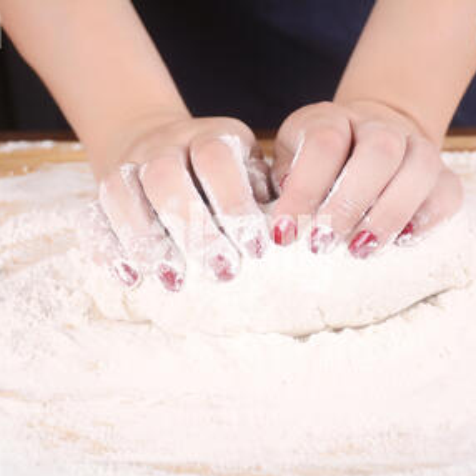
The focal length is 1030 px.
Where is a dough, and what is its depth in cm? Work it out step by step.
Location: (302, 287)
Endpoints: (105, 313), (475, 263)
Size in the image = sqrt((475 - 105)**2 + (313 - 263)**2) = 373 px
Real size ~ 16.5 cm
Distance = focal length * real size / size in the image = 1030 * 16.5 / 373 = 45.6 cm
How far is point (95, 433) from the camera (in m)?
0.400
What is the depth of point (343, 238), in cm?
45.2
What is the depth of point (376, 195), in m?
0.452
